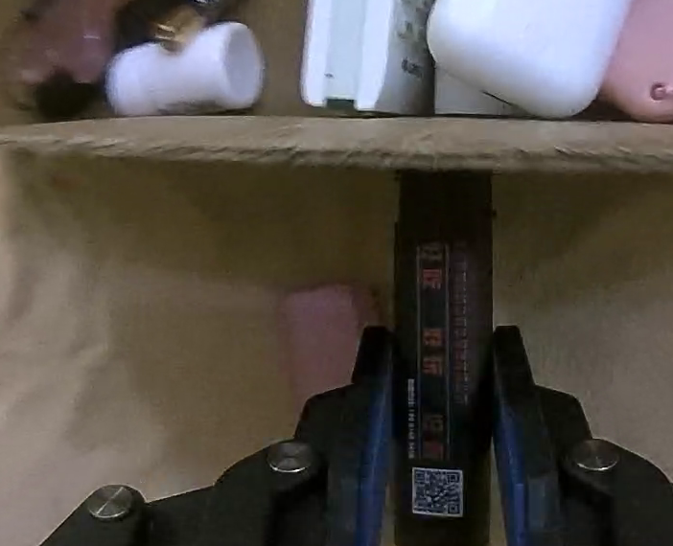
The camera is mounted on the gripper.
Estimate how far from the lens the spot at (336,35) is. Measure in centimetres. 12.6
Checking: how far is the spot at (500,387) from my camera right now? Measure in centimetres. 9.8
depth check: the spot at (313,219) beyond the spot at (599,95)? Yes
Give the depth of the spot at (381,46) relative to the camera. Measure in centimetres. 12.3
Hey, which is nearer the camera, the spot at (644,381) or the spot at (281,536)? spot at (281,536)
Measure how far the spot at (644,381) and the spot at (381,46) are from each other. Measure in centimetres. 10.4
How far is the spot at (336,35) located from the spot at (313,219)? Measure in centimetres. 5.6
